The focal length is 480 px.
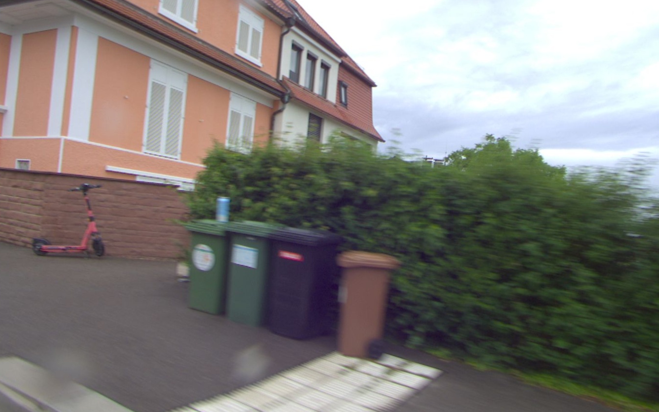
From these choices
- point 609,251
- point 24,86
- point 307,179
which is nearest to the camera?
point 609,251

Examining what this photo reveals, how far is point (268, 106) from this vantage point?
62.1 ft

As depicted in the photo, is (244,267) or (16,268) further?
(16,268)

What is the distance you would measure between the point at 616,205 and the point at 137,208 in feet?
26.0

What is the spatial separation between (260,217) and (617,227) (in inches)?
150

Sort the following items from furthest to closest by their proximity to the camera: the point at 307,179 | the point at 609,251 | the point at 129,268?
the point at 129,268, the point at 307,179, the point at 609,251

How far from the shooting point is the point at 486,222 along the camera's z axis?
4.65m

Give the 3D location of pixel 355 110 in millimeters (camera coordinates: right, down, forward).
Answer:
(1392, -4826, 25403)

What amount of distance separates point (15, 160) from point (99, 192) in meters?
5.66

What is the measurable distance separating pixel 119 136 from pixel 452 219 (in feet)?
36.9

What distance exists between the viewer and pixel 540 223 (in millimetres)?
4433

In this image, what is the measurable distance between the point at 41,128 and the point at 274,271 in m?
10.3

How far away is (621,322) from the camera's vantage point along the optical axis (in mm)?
4319

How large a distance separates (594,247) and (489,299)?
1.06m

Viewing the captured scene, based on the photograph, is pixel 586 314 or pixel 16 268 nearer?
pixel 586 314

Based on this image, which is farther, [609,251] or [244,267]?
[244,267]

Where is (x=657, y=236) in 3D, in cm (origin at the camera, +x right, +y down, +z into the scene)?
(298, 27, 426)

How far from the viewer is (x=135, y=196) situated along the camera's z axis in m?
9.22

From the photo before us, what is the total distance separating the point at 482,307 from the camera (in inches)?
182

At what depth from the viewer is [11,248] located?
29.1 feet

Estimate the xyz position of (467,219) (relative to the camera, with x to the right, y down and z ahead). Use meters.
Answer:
(1.37, 0.13, 4.71)

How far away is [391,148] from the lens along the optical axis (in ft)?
17.6

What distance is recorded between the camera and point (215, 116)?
54.2ft
